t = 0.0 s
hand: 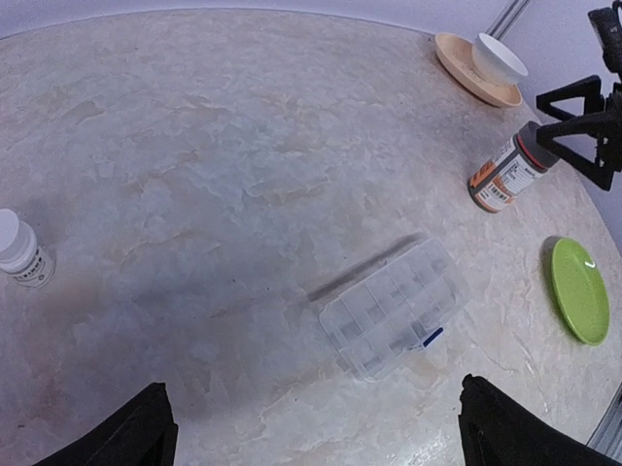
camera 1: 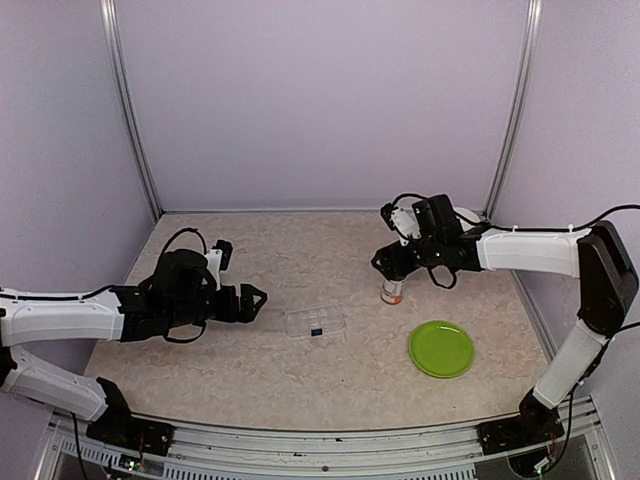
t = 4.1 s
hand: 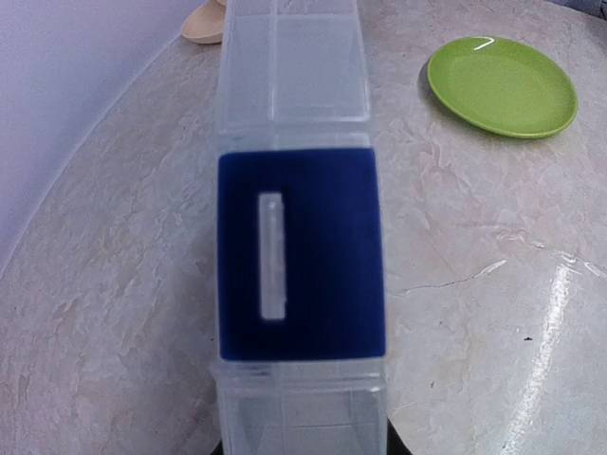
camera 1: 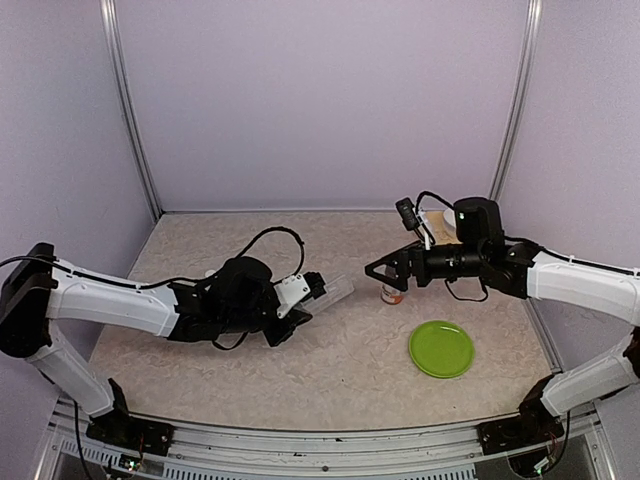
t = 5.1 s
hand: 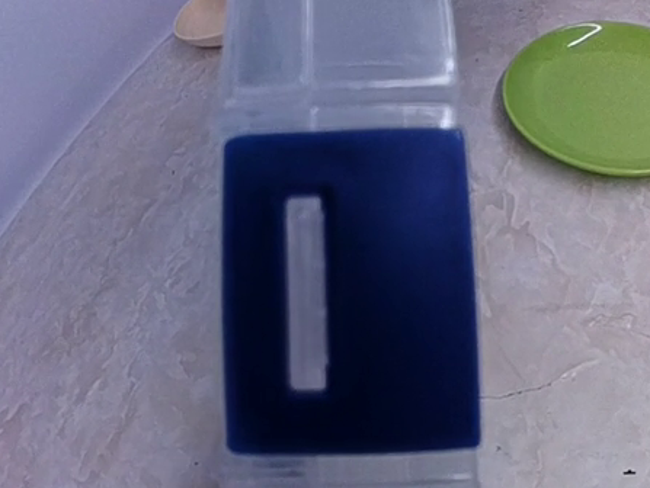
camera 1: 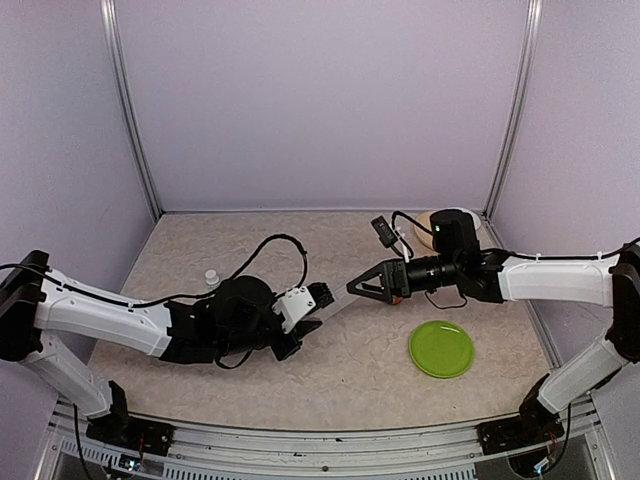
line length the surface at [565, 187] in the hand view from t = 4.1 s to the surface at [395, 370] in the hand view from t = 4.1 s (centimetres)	19.4
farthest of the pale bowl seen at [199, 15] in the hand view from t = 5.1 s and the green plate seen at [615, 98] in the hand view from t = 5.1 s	pale bowl
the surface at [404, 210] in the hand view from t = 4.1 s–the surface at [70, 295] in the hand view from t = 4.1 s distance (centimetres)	33.9
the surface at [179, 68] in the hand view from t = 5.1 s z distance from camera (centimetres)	53.4
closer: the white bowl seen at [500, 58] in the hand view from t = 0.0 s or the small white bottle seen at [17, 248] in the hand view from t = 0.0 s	small white bottle
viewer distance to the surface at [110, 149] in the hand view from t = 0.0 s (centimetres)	24.9
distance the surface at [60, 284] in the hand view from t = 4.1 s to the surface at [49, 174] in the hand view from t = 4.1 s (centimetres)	23.7
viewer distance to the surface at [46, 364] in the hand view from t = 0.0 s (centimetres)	16.3
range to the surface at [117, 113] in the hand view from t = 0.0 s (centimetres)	26.8
